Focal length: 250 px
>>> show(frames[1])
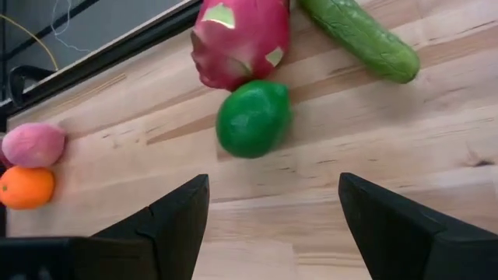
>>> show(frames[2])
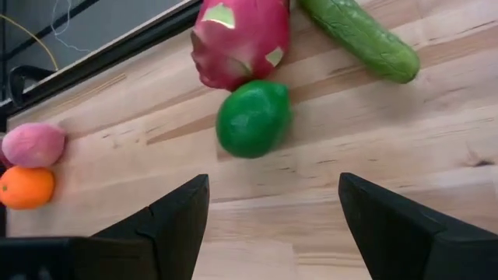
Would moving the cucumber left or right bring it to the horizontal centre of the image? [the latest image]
left
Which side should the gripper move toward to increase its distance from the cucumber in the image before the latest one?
left
